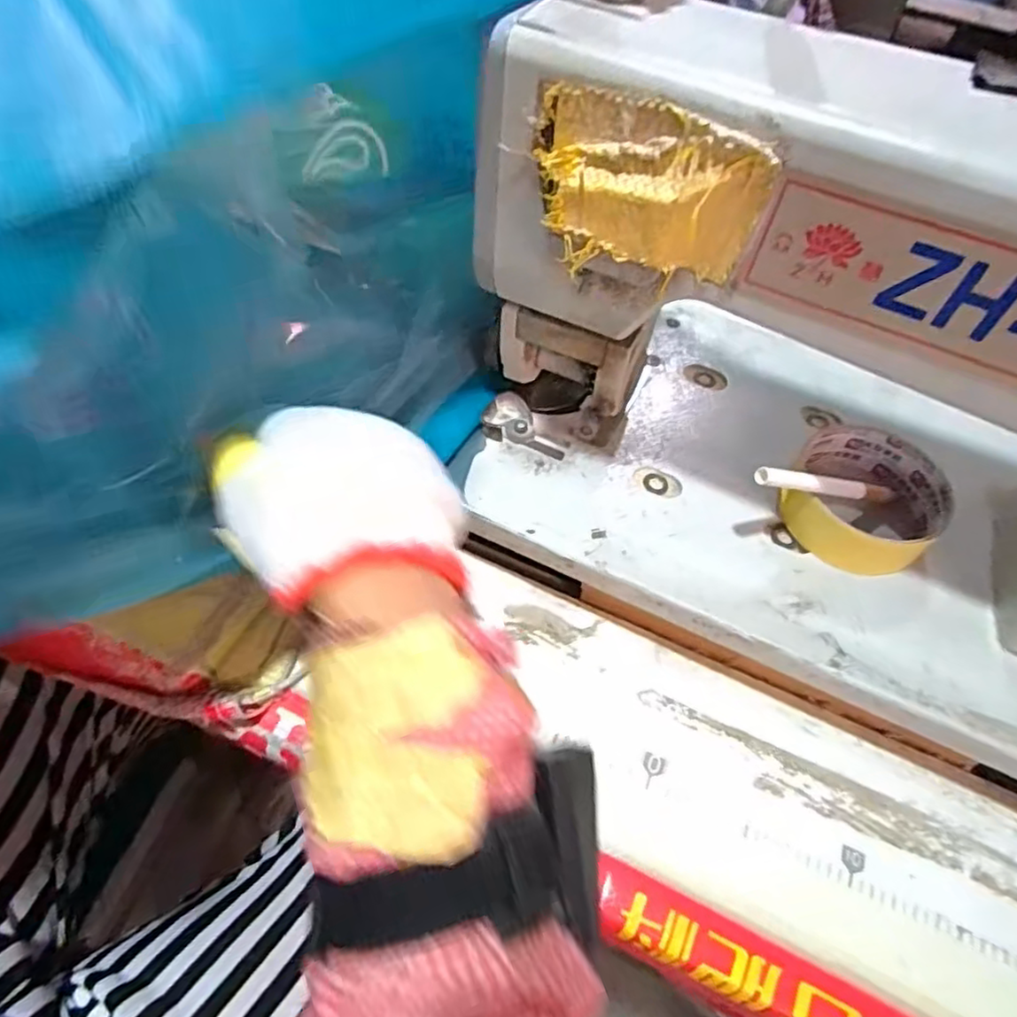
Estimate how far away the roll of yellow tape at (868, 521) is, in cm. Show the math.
Opposite edges: (799, 456), (938, 537)
True size ≈ 8.7 cm
Apparent size = √((938 - 799)² + (537 - 456)²) = 161 px
Focal length ≈ 660 px
Depth = focal length · true size / apparent size = 660 · 8.7 / 161 = 35.7 cm
